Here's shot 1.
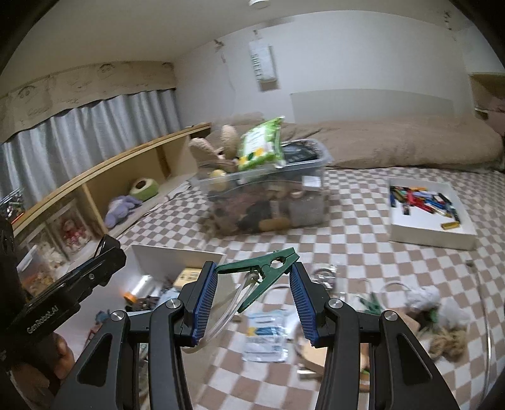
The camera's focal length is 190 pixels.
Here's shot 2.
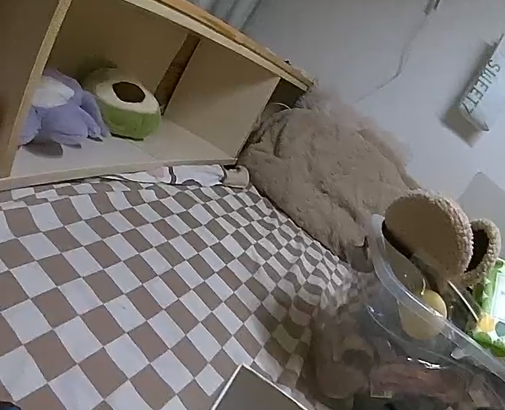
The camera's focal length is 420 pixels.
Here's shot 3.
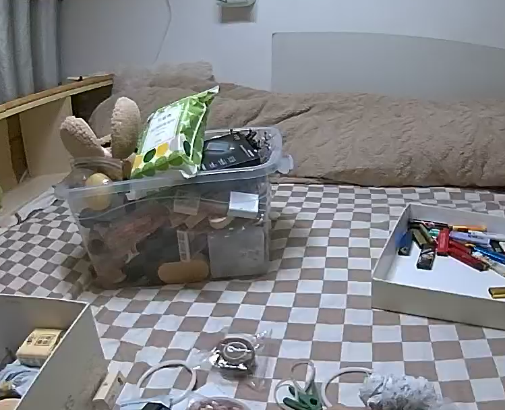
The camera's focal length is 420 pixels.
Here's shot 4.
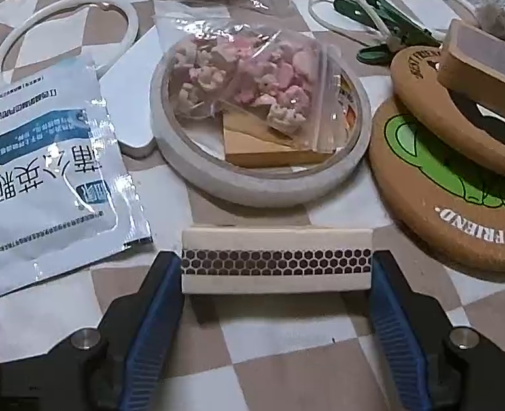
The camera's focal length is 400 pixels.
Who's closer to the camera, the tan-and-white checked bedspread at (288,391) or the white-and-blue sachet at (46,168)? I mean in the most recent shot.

tan-and-white checked bedspread

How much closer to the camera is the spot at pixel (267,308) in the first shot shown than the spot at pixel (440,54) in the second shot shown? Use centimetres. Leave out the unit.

83.0

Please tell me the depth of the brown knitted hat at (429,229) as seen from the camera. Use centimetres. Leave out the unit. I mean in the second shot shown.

46.2

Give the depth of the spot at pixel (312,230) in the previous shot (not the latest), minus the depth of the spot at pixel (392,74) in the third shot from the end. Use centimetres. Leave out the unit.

-40.1

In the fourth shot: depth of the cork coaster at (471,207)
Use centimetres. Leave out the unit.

13.3

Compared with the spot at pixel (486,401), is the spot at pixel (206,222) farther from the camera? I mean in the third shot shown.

yep

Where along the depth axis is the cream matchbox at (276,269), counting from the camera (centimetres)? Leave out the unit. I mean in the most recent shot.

11.1

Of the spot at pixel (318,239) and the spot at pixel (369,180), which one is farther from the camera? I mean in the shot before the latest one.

spot at pixel (369,180)

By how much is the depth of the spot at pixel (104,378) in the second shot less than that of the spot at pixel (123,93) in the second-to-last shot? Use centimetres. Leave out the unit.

98.7

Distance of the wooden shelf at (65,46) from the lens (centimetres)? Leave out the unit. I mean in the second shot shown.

69.5

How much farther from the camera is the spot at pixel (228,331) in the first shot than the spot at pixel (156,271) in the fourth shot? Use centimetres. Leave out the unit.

19.5

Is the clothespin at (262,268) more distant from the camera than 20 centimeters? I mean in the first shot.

nope

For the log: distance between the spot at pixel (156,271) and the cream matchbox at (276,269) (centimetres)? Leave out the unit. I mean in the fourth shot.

3.3

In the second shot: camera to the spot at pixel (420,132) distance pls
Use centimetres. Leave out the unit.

121.9

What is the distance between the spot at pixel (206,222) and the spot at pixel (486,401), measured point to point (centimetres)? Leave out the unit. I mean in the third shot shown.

48.5

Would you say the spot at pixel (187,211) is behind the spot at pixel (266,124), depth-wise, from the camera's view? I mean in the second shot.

nope

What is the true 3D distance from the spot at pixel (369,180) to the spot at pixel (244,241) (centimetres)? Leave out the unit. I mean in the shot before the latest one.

48.4

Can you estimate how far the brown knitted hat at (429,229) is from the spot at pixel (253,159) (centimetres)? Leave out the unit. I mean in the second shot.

63.0

